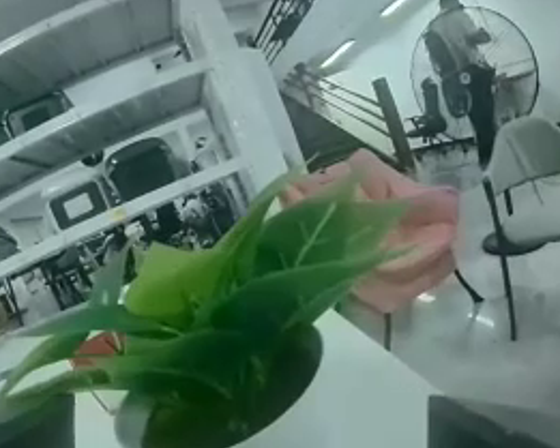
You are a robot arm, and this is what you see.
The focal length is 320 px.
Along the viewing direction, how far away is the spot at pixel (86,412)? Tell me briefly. The spot at pixel (86,412) has a depth from the camera of 306 millimetres.
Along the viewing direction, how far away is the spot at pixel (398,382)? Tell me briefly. The spot at pixel (398,382) has a depth from the camera of 227 millimetres.
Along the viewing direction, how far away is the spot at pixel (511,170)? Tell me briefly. The spot at pixel (511,170) has a depth from the camera of 1257 millimetres.
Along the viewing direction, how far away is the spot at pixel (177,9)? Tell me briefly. The spot at pixel (177,9) has a depth from the camera of 1388 millimetres.
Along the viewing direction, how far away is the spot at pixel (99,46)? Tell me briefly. The spot at pixel (99,46) has a depth from the camera of 1356 millimetres.
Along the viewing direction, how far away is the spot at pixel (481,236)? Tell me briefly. The spot at pixel (481,236) has a depth from the camera of 2158 millimetres.
